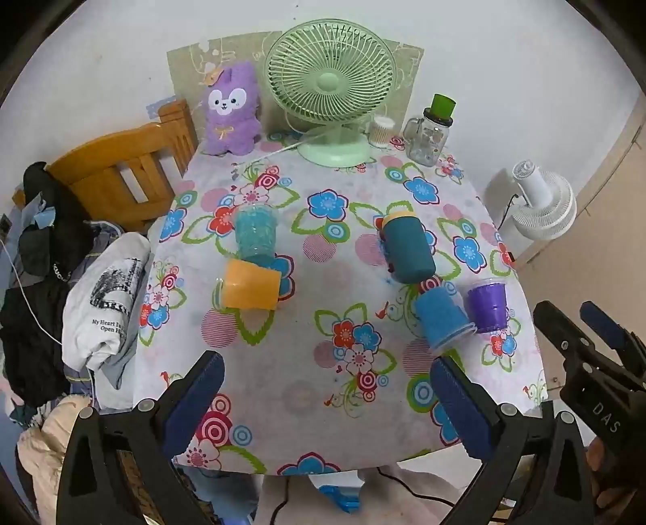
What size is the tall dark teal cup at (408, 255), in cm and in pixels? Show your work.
Actual size: about 11.7 cm
Opposite edges: (396, 212), (417, 283)
Apparent size = sqrt((417 - 396)^2 + (283 - 212)^2) = 74 px
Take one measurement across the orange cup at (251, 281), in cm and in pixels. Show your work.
Actual size: about 5.9 cm
Opposite edges: (247, 309), (254, 264)
Apparent size = sqrt((254 - 247)^2 + (309 - 264)^2) = 46 px
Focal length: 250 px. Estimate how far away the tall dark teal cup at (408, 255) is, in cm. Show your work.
Depth = focal length * actual size / apparent size = 250 * 11.7 / 74 = 39.5 cm
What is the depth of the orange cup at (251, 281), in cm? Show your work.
Depth = focal length * actual size / apparent size = 250 * 5.9 / 46 = 32.1 cm
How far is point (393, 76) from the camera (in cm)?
29.1
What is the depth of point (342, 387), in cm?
30.6
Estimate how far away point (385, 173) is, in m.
0.508
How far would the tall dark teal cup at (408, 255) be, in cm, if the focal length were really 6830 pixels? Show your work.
Depth = focal length * actual size / apparent size = 6830 * 11.7 / 74 = 1079.9 cm
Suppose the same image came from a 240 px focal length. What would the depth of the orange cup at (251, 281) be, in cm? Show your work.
Depth = focal length * actual size / apparent size = 240 * 5.9 / 46 = 30.8 cm
